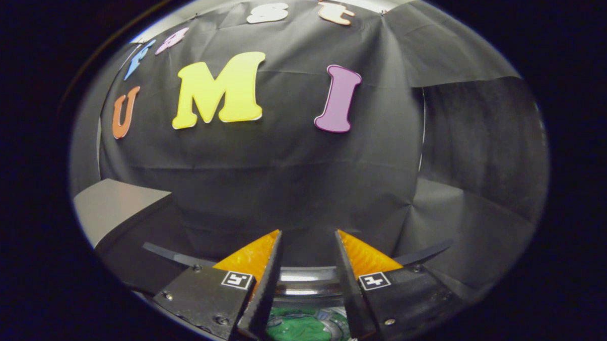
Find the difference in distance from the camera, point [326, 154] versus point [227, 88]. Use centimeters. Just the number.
17.3
